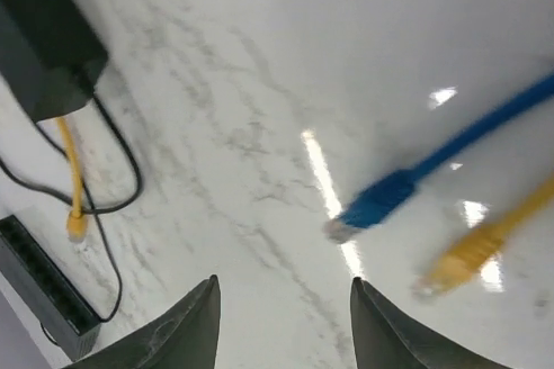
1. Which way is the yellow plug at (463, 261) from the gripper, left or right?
right
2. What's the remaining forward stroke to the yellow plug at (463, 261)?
18 millimetres
